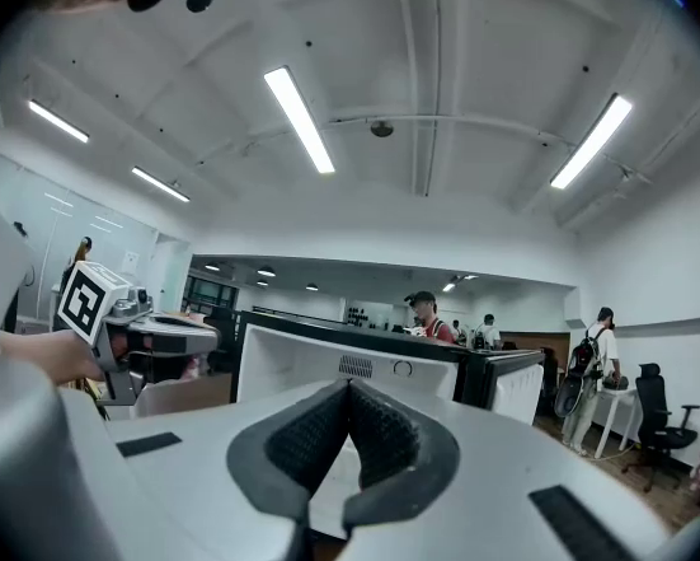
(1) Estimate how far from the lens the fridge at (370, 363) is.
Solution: Around 45.9 centimeters
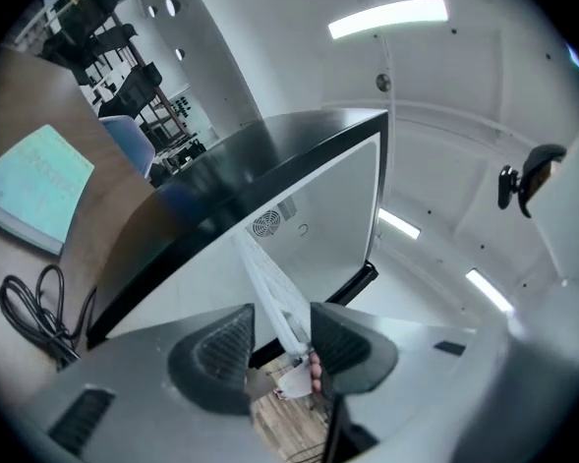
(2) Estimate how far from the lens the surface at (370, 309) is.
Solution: Around 254.8 centimeters
